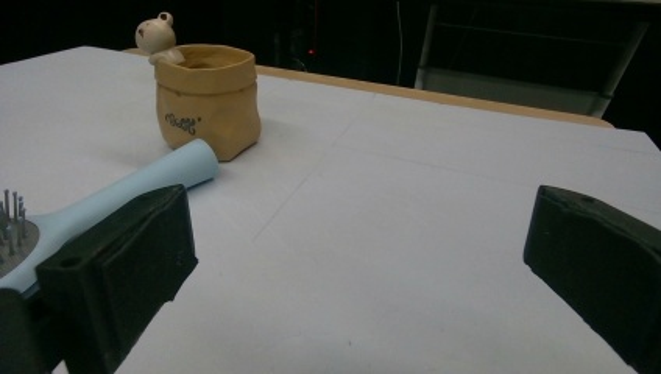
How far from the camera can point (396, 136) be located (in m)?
0.331

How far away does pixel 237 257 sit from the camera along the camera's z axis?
0.195m

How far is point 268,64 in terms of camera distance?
1627 mm

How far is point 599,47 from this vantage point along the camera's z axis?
4.336 ft

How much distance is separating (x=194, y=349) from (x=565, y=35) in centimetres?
171.2

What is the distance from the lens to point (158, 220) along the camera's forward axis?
7.2 centimetres

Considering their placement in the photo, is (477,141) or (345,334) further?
(477,141)

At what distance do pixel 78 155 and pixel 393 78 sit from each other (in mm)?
1560

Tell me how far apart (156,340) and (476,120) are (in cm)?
35.4

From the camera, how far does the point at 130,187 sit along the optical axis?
0.220 m

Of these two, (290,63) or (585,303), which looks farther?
(290,63)

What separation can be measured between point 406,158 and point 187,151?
17.8cm

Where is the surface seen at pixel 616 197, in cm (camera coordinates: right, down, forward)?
(22.7, 0.8, 26.6)

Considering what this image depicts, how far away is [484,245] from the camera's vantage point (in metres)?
0.213

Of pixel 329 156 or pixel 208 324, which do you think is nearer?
pixel 208 324

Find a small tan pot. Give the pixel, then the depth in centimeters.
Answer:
[206, 98], 24.8 centimeters

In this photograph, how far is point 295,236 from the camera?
21.2 cm

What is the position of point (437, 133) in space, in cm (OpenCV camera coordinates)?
(10.8, -5.4, 34.2)
